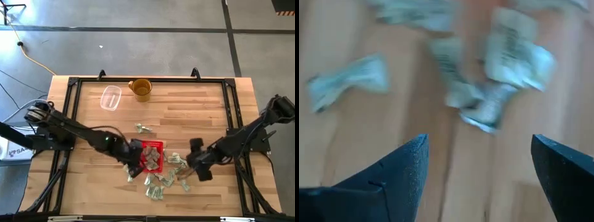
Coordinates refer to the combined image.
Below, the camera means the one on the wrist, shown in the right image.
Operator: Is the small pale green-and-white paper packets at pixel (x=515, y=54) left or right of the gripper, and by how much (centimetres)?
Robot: Right 3.1cm
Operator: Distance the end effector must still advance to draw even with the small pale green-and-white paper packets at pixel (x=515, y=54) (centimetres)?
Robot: 7.5cm
